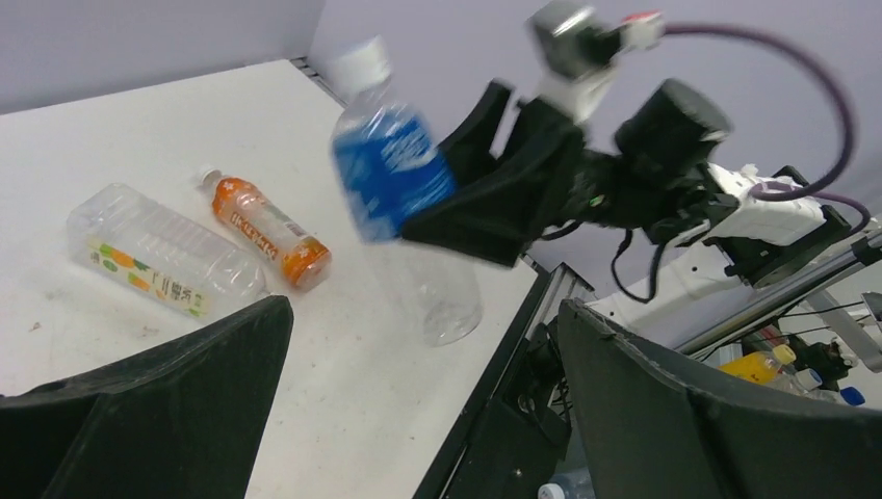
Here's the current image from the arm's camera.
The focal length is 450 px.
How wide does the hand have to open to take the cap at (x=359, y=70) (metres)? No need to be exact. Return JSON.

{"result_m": 0.02}

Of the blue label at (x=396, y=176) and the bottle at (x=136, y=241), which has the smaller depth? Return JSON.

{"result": "blue label"}

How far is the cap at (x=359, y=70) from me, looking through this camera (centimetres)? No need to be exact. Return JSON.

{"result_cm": 25}

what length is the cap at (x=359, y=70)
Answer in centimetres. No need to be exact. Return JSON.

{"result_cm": 3}

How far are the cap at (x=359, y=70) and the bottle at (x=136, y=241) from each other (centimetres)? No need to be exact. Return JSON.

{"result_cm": 37}

